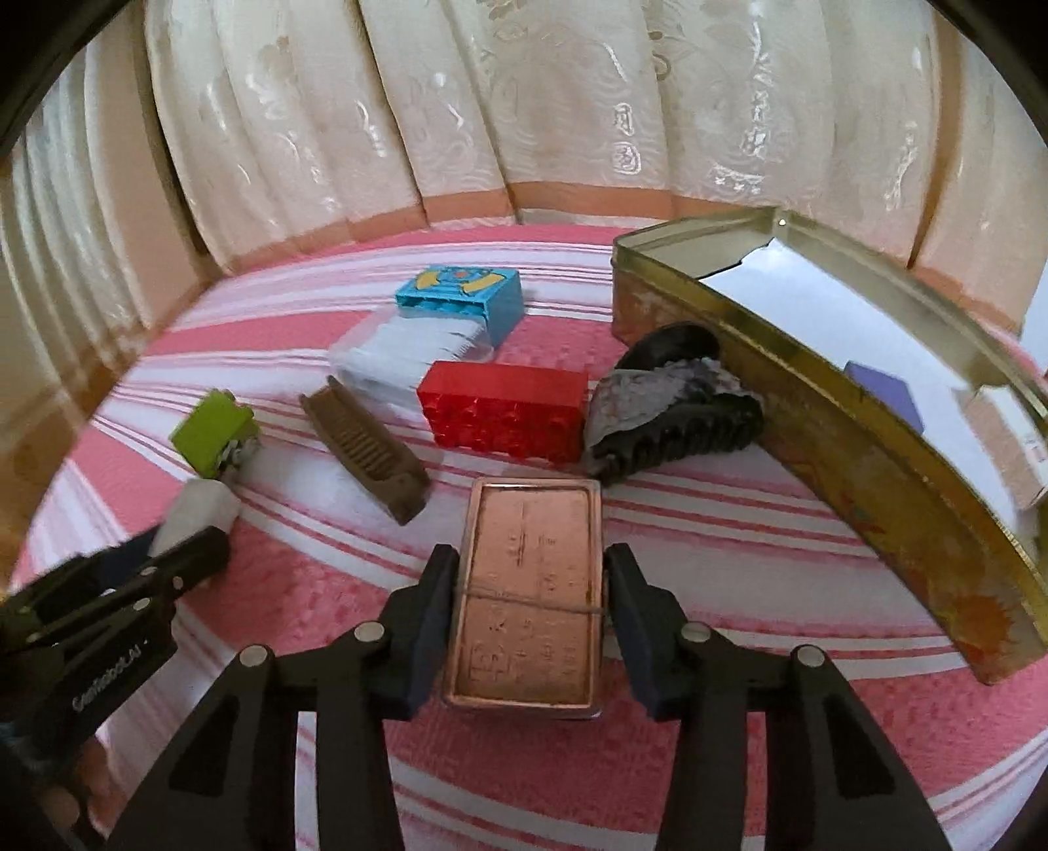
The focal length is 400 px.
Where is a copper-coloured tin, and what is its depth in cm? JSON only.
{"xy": [529, 598], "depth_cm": 10.5}
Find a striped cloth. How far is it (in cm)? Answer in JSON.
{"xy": [751, 554], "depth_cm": 12.3}
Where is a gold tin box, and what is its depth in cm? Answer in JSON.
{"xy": [875, 470], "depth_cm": 10.2}
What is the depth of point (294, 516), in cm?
15.4
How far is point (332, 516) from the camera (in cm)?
15.2
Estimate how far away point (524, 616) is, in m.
0.10
